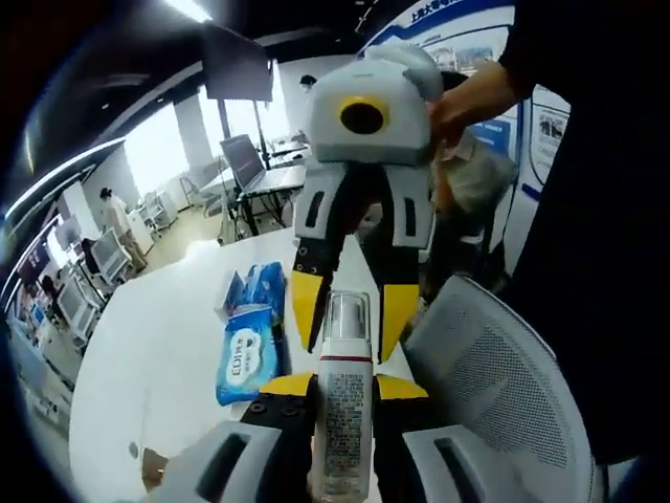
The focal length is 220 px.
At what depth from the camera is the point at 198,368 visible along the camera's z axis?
0.346 meters

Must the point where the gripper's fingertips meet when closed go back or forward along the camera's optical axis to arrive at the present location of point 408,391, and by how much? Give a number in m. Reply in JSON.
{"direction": "back", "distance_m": 0.039}

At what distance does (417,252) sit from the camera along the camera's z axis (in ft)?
0.408

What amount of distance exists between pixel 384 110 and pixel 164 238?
157.56 inches

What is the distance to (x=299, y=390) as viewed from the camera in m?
0.086

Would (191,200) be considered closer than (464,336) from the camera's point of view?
No

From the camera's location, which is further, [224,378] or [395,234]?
[224,378]

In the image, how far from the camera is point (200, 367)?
0.349 meters

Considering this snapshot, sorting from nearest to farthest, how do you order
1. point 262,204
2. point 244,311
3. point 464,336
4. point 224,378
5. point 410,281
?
point 410,281, point 464,336, point 224,378, point 244,311, point 262,204

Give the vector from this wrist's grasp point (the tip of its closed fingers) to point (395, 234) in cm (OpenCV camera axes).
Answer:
(3.2, -7.3, 0.2)

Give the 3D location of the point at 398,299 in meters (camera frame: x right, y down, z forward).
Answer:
(0.030, 0.014, 0.121)

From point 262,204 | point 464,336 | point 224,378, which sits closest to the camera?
point 464,336

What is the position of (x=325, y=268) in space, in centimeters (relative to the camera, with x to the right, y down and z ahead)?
(-1.2, -0.3, 12.9)

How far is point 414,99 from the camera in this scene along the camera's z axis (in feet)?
0.273

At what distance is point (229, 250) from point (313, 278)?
2.145 feet

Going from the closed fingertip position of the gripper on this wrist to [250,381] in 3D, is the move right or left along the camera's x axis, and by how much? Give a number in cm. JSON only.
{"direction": "left", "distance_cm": 14.2}

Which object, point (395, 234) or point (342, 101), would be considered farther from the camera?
point (395, 234)

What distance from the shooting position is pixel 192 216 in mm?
3102

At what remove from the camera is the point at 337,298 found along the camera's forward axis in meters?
0.129

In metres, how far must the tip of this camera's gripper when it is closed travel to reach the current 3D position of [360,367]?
0.024

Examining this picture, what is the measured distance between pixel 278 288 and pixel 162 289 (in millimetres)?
492

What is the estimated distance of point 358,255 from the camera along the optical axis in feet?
1.800

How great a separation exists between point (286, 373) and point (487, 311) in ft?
1.042

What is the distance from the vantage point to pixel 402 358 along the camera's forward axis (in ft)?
1.088

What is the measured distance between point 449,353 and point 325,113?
310mm

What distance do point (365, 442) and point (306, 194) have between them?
0.145 m

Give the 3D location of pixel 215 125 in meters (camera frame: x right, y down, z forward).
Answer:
(-2.362, -2.686, 2.802)
